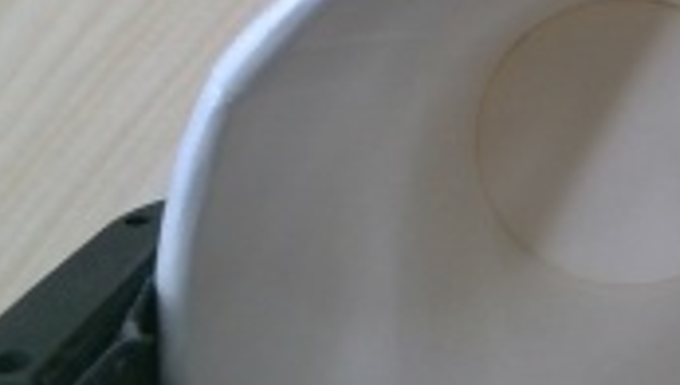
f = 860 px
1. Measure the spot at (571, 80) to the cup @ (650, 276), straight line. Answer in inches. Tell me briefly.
About 1.7in, straight-line.
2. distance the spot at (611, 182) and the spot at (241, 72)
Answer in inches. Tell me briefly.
roughly 4.5in
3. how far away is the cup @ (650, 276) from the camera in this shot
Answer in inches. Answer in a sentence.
It's about 6.7in away.
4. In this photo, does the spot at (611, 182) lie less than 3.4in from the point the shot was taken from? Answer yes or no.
No
